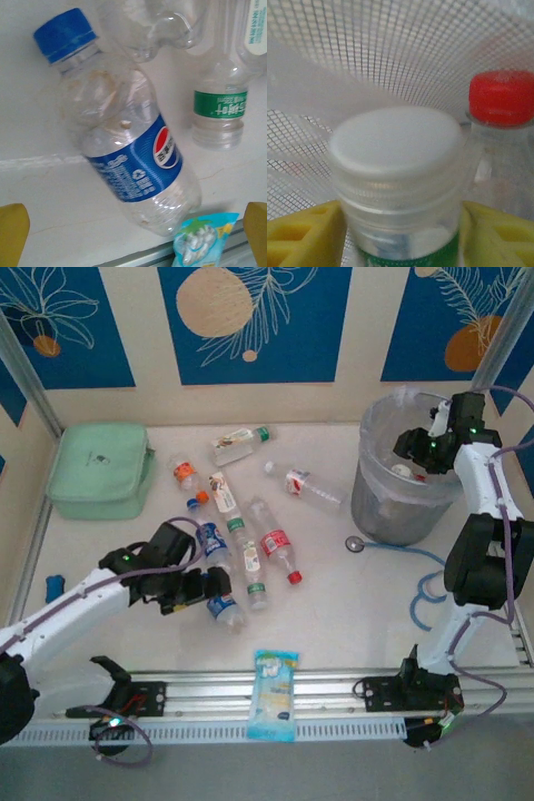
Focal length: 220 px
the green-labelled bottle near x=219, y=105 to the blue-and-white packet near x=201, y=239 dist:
164 millimetres
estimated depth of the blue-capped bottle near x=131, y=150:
122 millimetres
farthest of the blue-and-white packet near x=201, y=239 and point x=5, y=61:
the blue-and-white packet near x=201, y=239
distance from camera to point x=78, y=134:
120 millimetres
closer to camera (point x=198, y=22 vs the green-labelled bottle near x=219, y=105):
point x=198, y=22
